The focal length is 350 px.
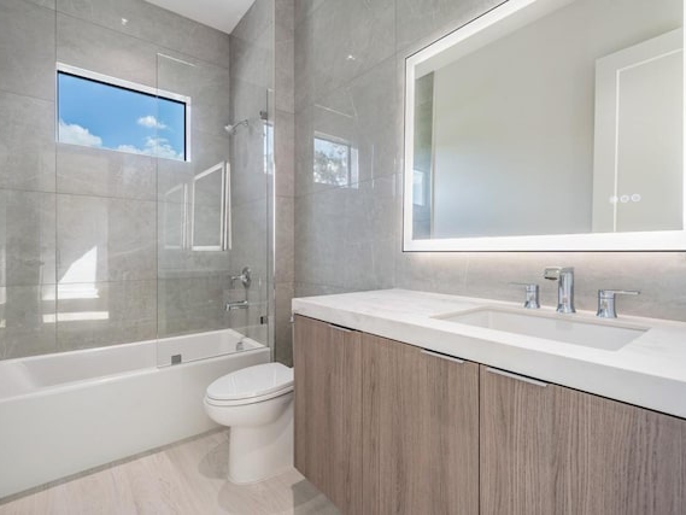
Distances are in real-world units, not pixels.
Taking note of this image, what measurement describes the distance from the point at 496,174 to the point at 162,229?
6.87ft

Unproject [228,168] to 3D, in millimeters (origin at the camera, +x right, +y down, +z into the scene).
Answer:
(-794, -621, 2430)

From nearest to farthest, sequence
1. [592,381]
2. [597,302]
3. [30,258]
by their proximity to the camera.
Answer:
[592,381] → [597,302] → [30,258]

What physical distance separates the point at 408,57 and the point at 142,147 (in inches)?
82.4

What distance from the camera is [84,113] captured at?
254cm

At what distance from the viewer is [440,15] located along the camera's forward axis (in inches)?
60.9

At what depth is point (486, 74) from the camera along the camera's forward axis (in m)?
1.43

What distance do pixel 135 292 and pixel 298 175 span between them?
4.97 ft

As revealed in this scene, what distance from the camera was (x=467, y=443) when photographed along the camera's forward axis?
2.69ft

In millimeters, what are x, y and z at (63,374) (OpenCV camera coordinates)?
(-1826, 766, 2316)

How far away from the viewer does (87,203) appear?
2.49 metres

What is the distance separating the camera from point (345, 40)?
6.85 ft

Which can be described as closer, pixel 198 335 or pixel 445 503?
pixel 445 503

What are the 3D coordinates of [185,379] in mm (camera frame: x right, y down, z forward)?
(-951, 736, 2116)

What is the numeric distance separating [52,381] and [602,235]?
3.06m

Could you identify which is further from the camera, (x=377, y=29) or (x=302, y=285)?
(x=302, y=285)

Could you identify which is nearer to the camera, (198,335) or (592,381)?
(592,381)

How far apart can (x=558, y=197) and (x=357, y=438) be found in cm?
108

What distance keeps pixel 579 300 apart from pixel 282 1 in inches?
110

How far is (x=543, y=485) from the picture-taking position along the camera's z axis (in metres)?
0.68

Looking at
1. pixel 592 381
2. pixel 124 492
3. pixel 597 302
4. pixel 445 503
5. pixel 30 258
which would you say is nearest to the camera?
pixel 592 381

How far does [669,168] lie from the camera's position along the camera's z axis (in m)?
0.95

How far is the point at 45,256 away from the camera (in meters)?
2.35
